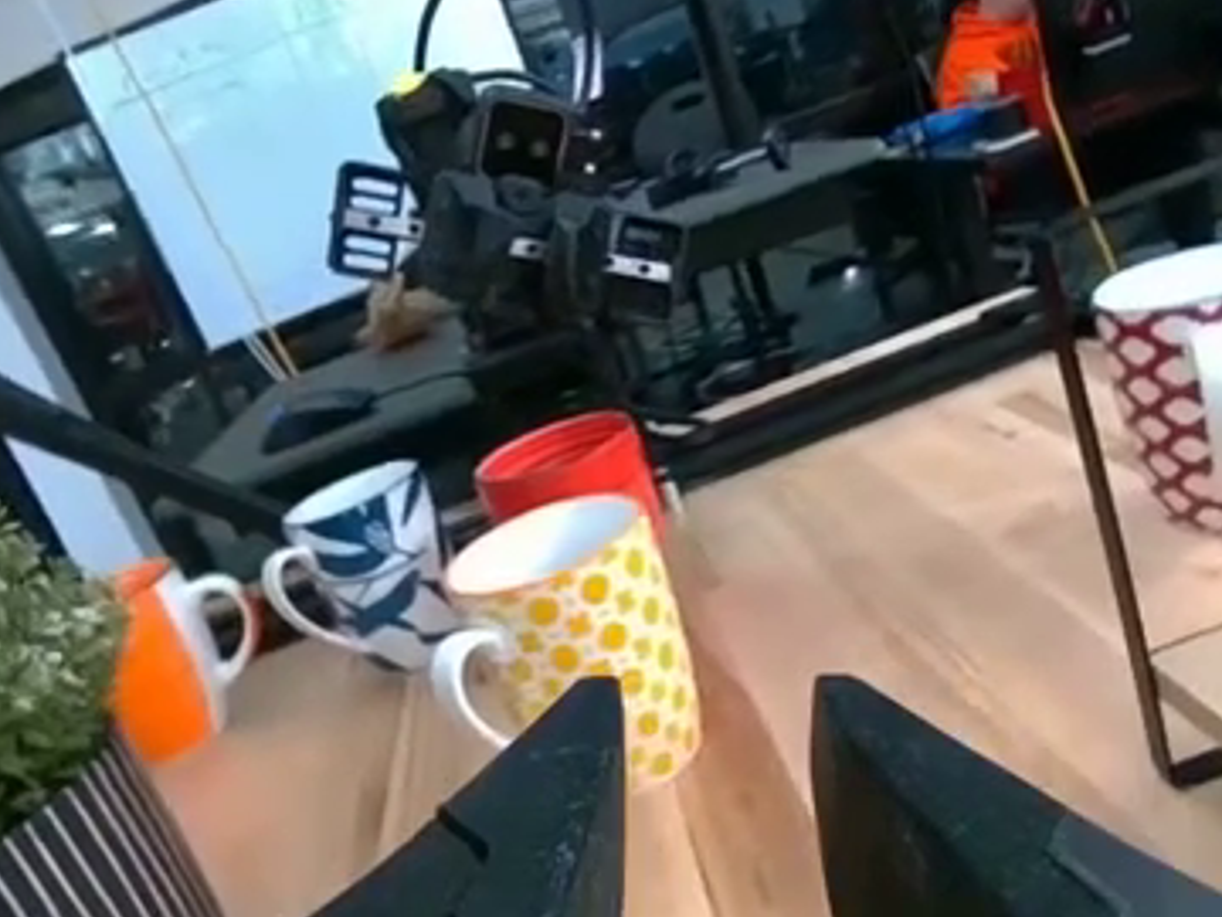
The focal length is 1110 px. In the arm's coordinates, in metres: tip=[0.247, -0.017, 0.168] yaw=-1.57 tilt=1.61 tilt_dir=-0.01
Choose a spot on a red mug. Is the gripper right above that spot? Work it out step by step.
Red mug: at (1210, 310)
Going straight down, the gripper lands: below the image
Offset right in the image ≈ 0.203 m
Offset up in the image ≈ 0.331 m
Image right, in the arm's axes = (cos(yaw), sin(yaw)) = (cos(-1.57), sin(-1.57)) = (0.001, -1.000)
Image up, in the arm's axes = (-sin(yaw), cos(yaw)) = (1.000, 0.001)
Move = offset right · image right + offset up · image up = 0.203 · (0.001, -1.000) + 0.331 · (1.000, 0.001) = (0.331, -0.203) m
Target = tip + move = (0.247, -0.017) + (0.331, -0.203) = (0.578, -0.220) m
Distance to move = √(0.331² + (-0.203)²) = 0.388 m
Lined up (within 0.02 m)? 0.388 ≥ 0.02, so no
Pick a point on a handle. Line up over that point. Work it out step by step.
Handle: at (480, 636)
Going straight down, the gripper lands: below the image
Offset right in the image ≈ -0.100 m
Offset up in the image ≈ 0.288 m
Image right, in the arm's axes = (cos(yaw), sin(yaw)) = (cos(-1.57), sin(-1.57)) = (0.001, -1.000)
Image up, in the arm's axes = (-sin(yaw), cos(yaw)) = (1.000, 0.001)
Move = offset right · image right + offset up · image up = -0.100 · (0.001, -1.000) + 0.288 · (1.000, 0.001) = (0.288, 0.100) m
Target = tip + move = (0.247, -0.017) + (0.288, 0.100) = (0.535, 0.083) m
Distance to move = √(0.288² + 0.100²) = 0.305 m
Lined up already (within 0.02 m)? 0.305 ≥ 0.02, so no
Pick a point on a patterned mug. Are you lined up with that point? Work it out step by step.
Patterned mug: at (554, 582)
Going straight down, the gripper lands: below the image
Offset right in the image ≈ -0.065 m
Offset up in the image ≈ 0.284 m
Image right, in the arm's axes = (cos(yaw), sin(yaw)) = (cos(-1.57), sin(-1.57)) = (0.001, -1.000)
Image up, in the arm's axes = (-sin(yaw), cos(yaw)) = (1.000, 0.001)
Move = offset right · image right + offset up · image up = -0.065 · (0.001, -1.000) + 0.284 · (1.000, 0.001) = (0.284, 0.065) m
Target = tip + move = (0.247, -0.017) + (0.284, 0.065) = (0.531, 0.048) m
Distance to move = √(0.284² + 0.065²) = 0.291 m
Lined up (within 0.02 m)? 0.291 ≥ 0.02, so no
